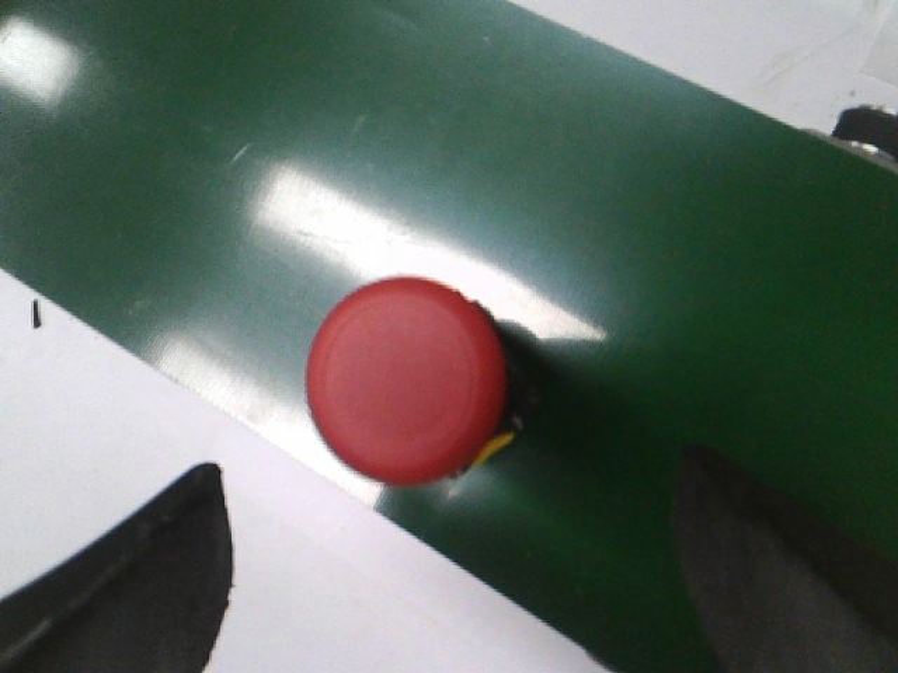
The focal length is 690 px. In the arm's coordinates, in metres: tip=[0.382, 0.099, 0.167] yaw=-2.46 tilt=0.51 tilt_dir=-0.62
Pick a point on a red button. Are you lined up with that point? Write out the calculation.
Red button: at (407, 361)
Going straight down, the gripper lands at: (503, 469)
Gap right in the picture ≈ -0.005 m
Gap up in the picture ≈ 0.024 m
Picture right, in the arm's axes = (cos(yaw), sin(yaw)) = (cos(-2.46), sin(-2.46)) = (-0.777, -0.630)
Picture up, in the arm's axes = (-sin(yaw), cos(yaw)) = (0.630, -0.777)
Move = gap right × picture right + gap up × picture up = -0.005 × (-0.777, -0.630) + 0.024 × (0.630, -0.777) = (0.019, -0.015) m
Goal = tip + move = (0.382, 0.099) + (0.019, -0.015) = (0.401, 0.084) m
Length of the move = √(0.019² + (-0.015)²) = 0.024 m
Lined up (within 0.02 m)? 0.024 ≥ 0.02, so no
